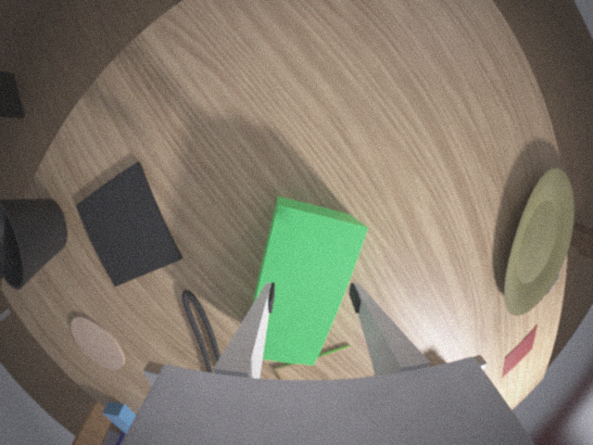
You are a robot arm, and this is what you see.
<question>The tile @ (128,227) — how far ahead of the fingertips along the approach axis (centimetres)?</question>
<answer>Looks like 4.3 cm.</answer>
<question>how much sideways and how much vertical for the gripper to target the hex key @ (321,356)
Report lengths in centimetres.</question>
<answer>1.6 cm to the right and 12.0 cm down, then it's aligned.</answer>
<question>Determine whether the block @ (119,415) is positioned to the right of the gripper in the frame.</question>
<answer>No.</answer>
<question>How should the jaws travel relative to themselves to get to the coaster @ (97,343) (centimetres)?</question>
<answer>Head 26.2 cm to the left, 12.7 cm down and 3.3 cm forward.</answer>
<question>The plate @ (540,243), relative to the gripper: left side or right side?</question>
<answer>right</answer>
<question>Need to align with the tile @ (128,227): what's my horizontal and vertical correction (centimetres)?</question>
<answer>Slide 15.6 cm to the left and 2.5 cm up.</answer>
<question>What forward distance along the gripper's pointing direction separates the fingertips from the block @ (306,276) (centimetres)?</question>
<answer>That'd be 2.1 cm.</answer>
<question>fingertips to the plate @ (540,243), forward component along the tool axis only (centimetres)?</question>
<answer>That'd be 8.9 cm.</answer>
